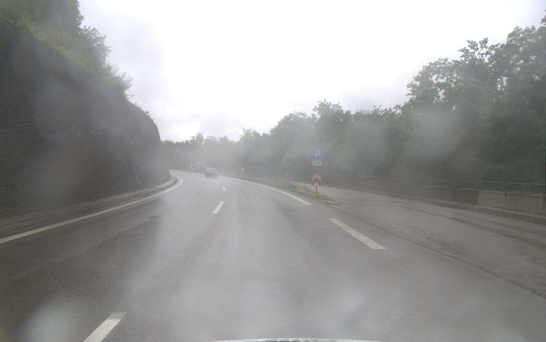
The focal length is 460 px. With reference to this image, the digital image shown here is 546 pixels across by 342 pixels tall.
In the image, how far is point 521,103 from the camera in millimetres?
28030

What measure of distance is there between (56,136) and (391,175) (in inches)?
1378

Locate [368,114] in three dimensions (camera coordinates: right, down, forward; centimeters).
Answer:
(1117, -621, 5602)

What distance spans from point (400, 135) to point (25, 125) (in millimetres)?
42252

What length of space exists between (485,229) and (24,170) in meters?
13.8

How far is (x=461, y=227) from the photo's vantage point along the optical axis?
1317cm

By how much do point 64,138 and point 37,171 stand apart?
3.32 m

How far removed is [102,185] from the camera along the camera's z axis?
829 inches

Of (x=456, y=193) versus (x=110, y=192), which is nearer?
(x=110, y=192)

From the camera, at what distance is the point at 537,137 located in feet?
88.5

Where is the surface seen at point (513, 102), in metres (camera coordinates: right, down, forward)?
(14.71, -3.92, 28.59)

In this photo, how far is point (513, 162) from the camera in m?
28.3

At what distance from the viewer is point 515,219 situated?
56.1ft

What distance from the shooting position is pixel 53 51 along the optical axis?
1942 centimetres

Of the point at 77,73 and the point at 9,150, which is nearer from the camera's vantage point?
the point at 9,150

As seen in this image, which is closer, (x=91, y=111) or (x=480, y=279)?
(x=480, y=279)

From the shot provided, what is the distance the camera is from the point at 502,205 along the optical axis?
66.2ft

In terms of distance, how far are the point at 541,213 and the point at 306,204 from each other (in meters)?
12.6

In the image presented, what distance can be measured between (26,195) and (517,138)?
26927 mm

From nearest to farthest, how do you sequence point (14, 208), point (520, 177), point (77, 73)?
point (14, 208) < point (77, 73) < point (520, 177)

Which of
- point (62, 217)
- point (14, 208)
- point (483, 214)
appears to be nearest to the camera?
point (14, 208)

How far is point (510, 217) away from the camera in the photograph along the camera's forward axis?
58.0 ft

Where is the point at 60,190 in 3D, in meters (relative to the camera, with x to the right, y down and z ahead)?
(-7.81, 0.76, 16.52)
